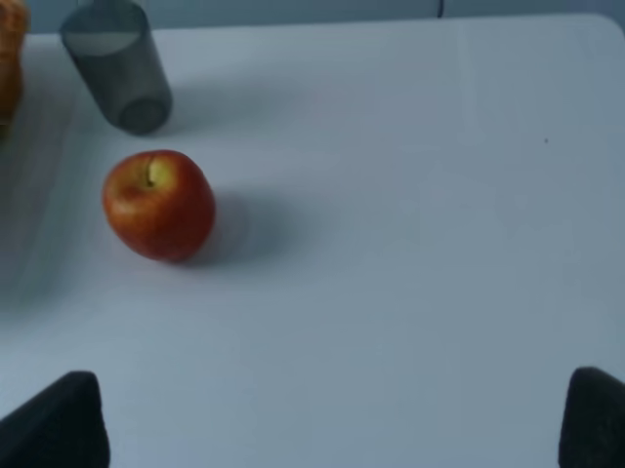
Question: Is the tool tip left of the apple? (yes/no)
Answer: no

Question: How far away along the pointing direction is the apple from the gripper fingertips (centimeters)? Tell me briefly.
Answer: The along-axis distance from the fingertips to the apple works out to 29.1 centimetres.

